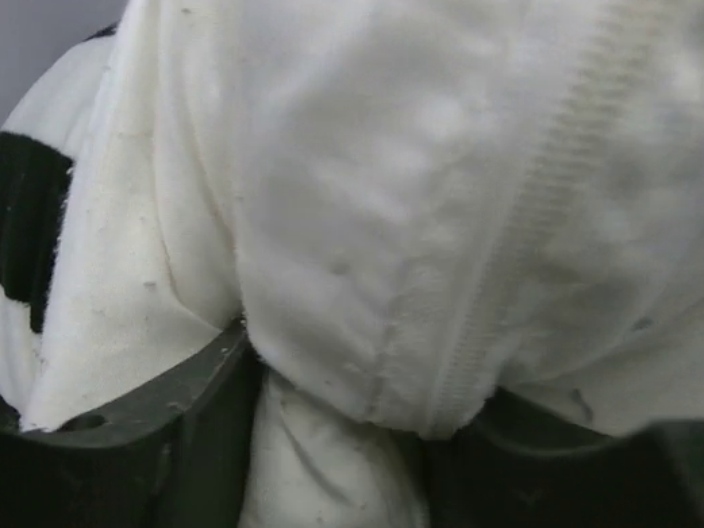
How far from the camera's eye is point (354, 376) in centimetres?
8.6

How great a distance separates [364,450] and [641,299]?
0.053m

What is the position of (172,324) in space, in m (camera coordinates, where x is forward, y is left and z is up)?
(0.108, 0.037, -0.013)

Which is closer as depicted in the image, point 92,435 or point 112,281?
point 92,435

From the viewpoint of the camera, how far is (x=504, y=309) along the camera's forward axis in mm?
79

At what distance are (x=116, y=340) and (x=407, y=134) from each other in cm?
7.1

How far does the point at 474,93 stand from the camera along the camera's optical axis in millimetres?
69

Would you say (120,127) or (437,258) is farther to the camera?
(120,127)

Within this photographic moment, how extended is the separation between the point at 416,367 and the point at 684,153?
4.7 centimetres

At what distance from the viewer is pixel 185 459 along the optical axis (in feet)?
0.264

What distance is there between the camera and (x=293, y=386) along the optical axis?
0.322 ft

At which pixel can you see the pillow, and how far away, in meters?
[424,141], 0.072 meters

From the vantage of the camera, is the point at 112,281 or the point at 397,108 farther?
the point at 112,281

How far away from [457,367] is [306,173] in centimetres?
3.8

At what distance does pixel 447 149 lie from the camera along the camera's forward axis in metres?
0.070

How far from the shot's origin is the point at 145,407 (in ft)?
0.274

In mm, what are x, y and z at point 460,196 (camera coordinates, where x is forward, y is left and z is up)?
(71, -14, 9)

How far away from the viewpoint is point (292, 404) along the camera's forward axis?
3.91 inches
